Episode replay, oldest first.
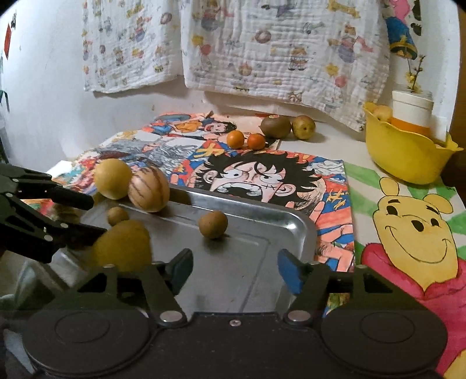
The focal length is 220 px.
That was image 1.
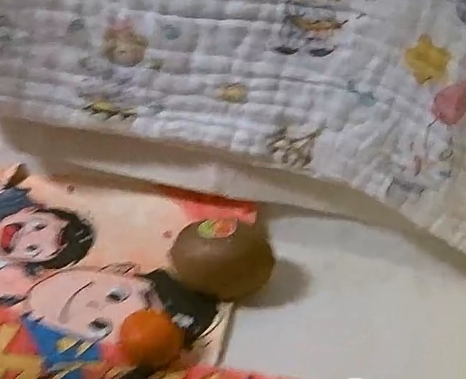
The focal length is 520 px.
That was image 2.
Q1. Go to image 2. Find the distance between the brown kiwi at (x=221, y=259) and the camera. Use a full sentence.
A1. In camera coordinates, the brown kiwi at (x=221, y=259) has a depth of 30.9 cm.

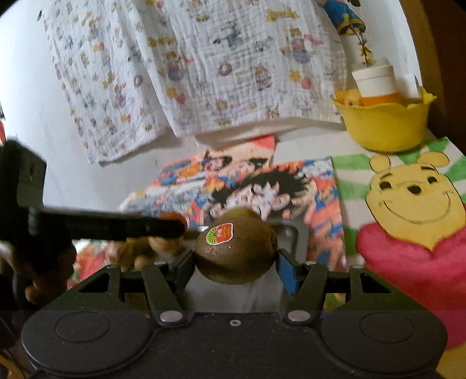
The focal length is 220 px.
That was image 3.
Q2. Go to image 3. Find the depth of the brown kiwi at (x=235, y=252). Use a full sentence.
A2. The brown kiwi at (x=235, y=252) is at a depth of 12.1 cm.

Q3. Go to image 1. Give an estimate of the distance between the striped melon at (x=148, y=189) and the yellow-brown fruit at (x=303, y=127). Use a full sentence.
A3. distance from the striped melon at (x=148, y=189) to the yellow-brown fruit at (x=303, y=127) is roughly 32.6 cm

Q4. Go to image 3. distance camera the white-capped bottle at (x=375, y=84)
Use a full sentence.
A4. Looking through the camera, the white-capped bottle at (x=375, y=84) is about 26.8 cm away.

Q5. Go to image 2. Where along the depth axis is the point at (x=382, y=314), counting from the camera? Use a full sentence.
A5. As far as I can tell, the point at (x=382, y=314) is 33.1 cm from the camera.

